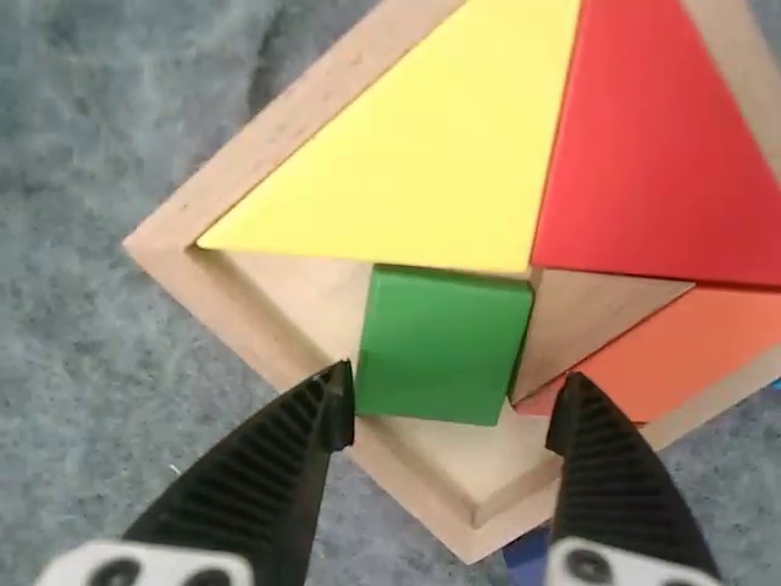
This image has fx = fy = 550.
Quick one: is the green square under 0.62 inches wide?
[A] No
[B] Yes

A

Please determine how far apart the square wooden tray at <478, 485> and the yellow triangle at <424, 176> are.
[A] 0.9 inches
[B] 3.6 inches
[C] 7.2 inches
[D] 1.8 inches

B

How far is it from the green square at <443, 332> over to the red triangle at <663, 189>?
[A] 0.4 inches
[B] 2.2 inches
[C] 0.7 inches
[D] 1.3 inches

B

